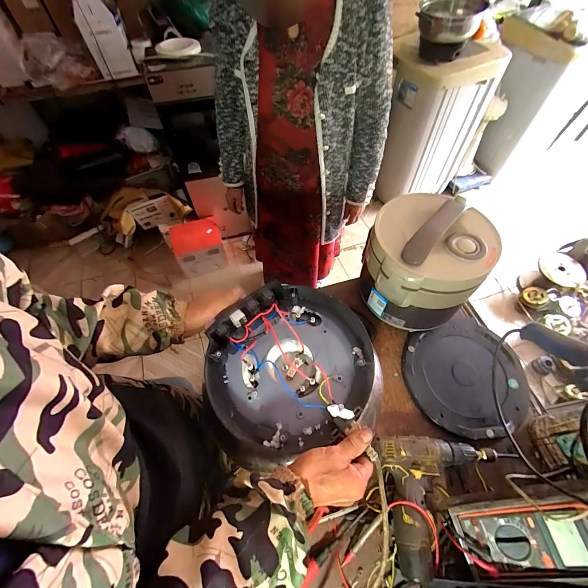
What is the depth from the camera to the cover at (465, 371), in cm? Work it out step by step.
Edge pixels: (403, 378), (527, 378)
Actual span across the line of sight ≈ 25.5 cm
Span in pixels = 527 − 403 = 124 px
Focal length ≈ 290 px
Distance from the camera = focal length × actual span / span in pixels = 290 × 25.5 / 124 = 59.6 cm
